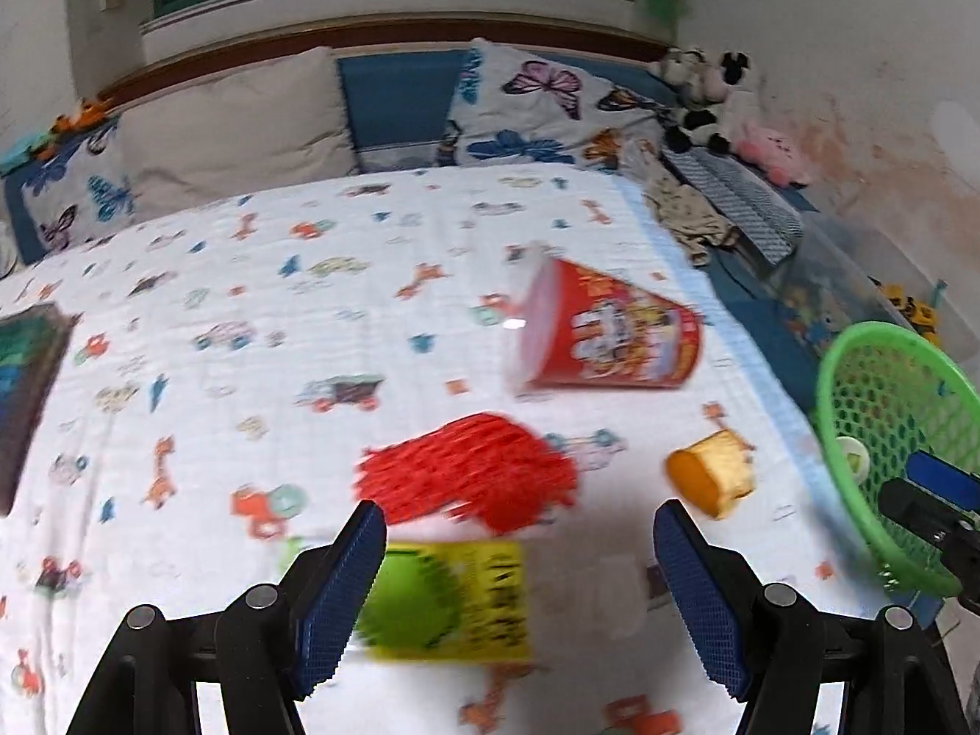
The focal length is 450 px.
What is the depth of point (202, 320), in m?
0.300
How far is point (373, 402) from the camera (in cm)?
27.0
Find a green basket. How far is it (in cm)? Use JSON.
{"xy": [886, 389], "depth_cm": 37.4}
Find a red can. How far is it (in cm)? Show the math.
Position in the image: (597, 329)
Edge pixels: (608, 385), (609, 275)
Size in the image = sqrt((609 - 608)**2 + (385 - 275)**2) = 110 px
Actual size ~ 6.5 cm
Depth = focal length * actual size / size in the image = 450 * 6.5 / 110 = 26.6 cm
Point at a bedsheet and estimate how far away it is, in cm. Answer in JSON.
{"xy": [184, 459], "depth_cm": 22.5}
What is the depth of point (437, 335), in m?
0.312
